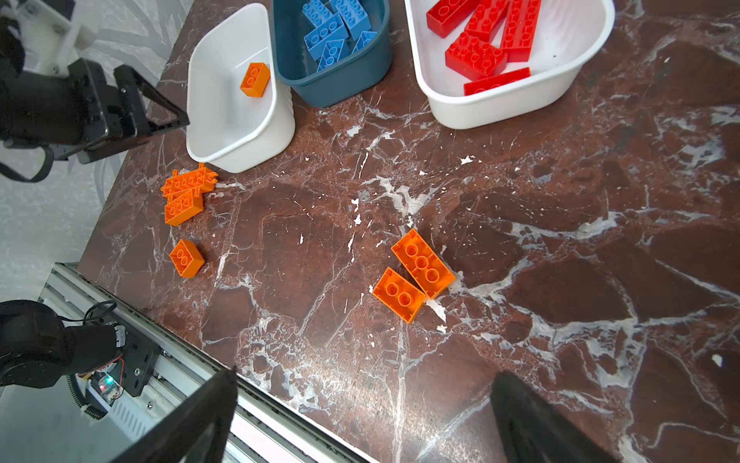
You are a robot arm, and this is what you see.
Prompt: Give an estimate of the distance between the orange brick @ (425, 266) and the blue brick @ (332, 31). Report lengths in mm. A rough figure will do. Write numbers in words.
Response: three hundred sixty-two millimetres

Prompt: Hey, which is nearer the camera, the orange brick @ (425, 266) or the blue brick @ (332, 31)?
Response: the orange brick

Prompt: What's the end-to-end length of the orange brick @ (425, 266)? Report lengths in mm. A rough figure will do. Write numbers in words.
Response: sixty-four millimetres

Prompt: What distance separates the white tub @ (576, 23) from the camera? Report lengths in mm. A rough figure will do. Write numbers in words.
Response: two hundred fifty-nine millimetres

Prompt: 14 millimetres wide hole, the orange brick @ (425, 266) pass or not
(Y/N)
Response: N

